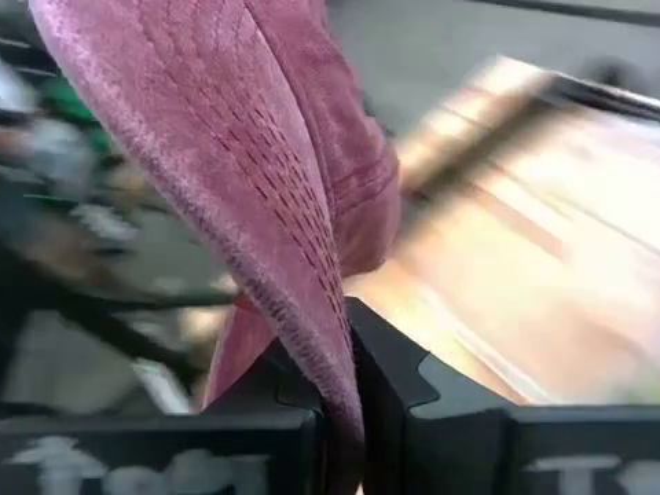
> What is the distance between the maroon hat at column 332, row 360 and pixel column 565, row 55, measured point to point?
2275 mm.
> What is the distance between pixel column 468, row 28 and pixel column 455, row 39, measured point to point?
94 mm.
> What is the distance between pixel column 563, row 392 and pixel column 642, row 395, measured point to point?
63 mm.
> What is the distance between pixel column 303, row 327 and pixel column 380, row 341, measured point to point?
18 mm.
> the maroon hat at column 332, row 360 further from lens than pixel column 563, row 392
Nope.
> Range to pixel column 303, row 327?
69 mm.
